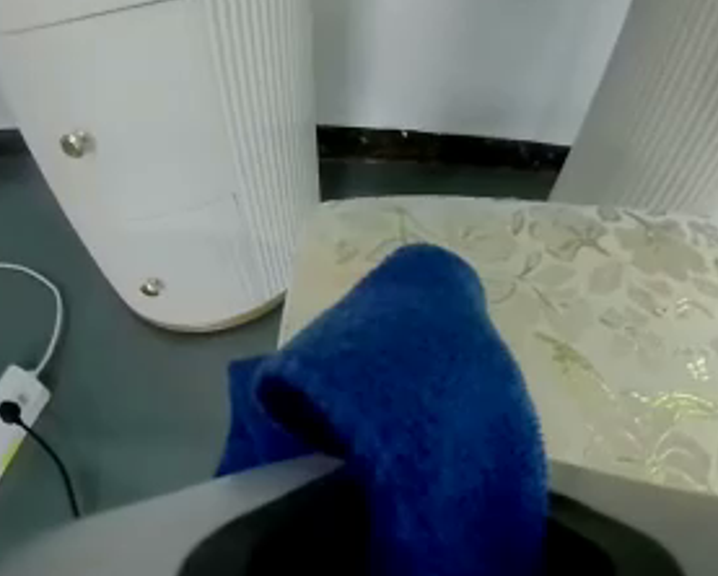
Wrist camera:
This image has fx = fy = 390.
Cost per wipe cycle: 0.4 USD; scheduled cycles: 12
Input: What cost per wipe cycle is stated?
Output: 0.4 USD
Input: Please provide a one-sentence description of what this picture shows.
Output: A gripper is holding a blue cloth beside a cream-coloured surface with a floral pattern, with white ribbed furniture standing behind it on a dark floor.
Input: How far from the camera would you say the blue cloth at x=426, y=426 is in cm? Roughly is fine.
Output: 8 cm.
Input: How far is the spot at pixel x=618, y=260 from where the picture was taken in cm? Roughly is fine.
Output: 16 cm.
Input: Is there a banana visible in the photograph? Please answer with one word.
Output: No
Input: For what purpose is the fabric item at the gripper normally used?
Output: Wiping or drying.
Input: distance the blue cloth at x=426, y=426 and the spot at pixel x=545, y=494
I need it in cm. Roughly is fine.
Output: 3 cm.
